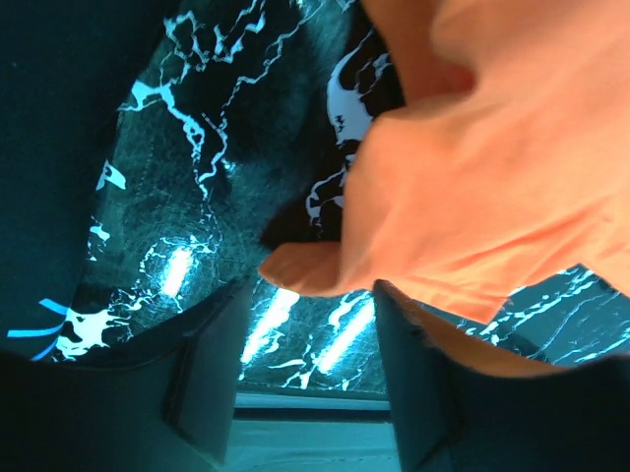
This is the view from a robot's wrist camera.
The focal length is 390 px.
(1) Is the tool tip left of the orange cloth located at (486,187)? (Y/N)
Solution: Y
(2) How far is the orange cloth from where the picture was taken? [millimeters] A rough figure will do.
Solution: 145mm
